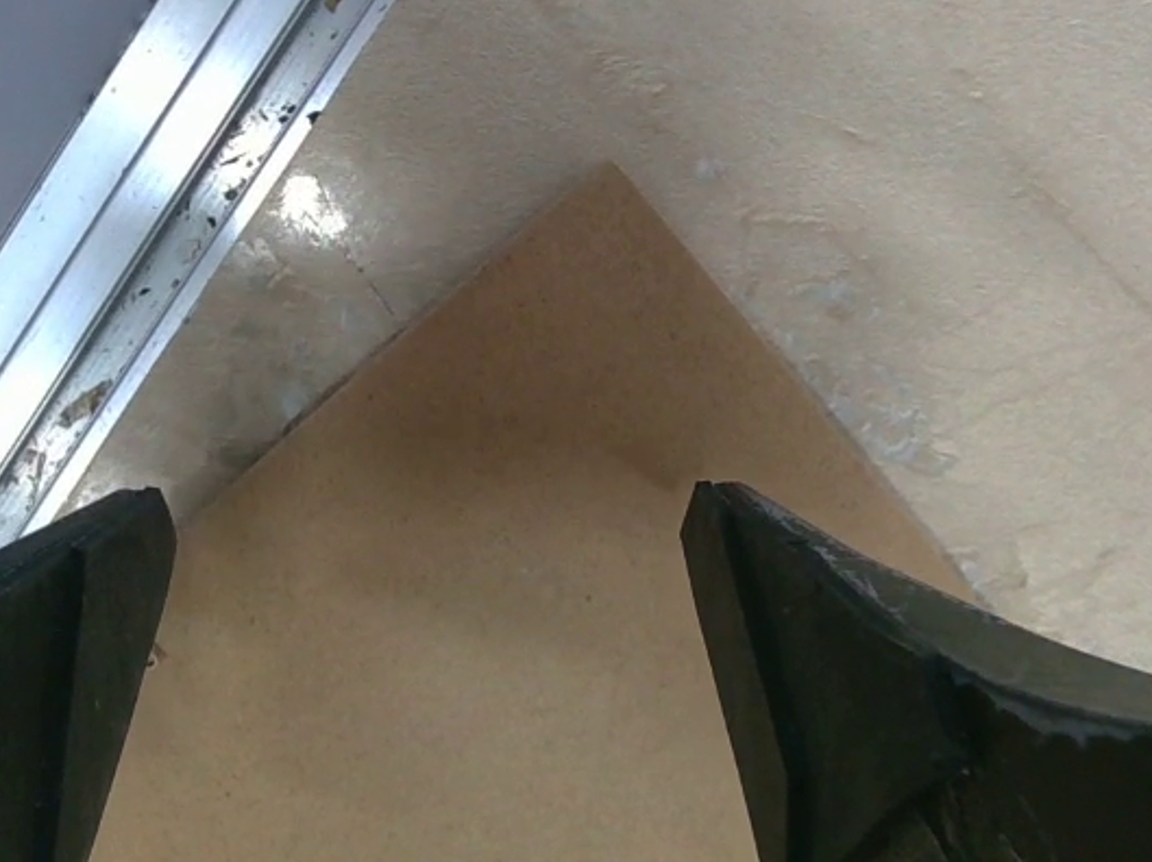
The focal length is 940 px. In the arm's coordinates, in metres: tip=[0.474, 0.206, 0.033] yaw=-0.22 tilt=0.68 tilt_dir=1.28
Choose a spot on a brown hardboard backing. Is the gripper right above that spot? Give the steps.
Brown hardboard backing: pixel (430, 697)
Where the gripper would land: (430, 483)
Error right in the image ≈ 0.000 m
Error up in the image ≈ -0.041 m
Image right, in the arm's axes = (cos(yaw), sin(yaw)) = (cos(-0.22), sin(-0.22)) = (0.976, -0.218)
Image up, in the arm's axes = (-sin(yaw), cos(yaw)) = (0.218, 0.976)
Move = error right × image right + error up × image up = 0.000 × (0.976, -0.218) + (-0.041) × (0.218, 0.976) = (-0.009, -0.040) m
Goal = tip + move = (0.474, 0.206) + (-0.009, -0.040) = (0.465, 0.166) m
Distance to move = √((-0.009)² + (-0.040)²) = 0.041 m
Lined up (within 0.02 m)? 0.041 ≥ 0.02, so no
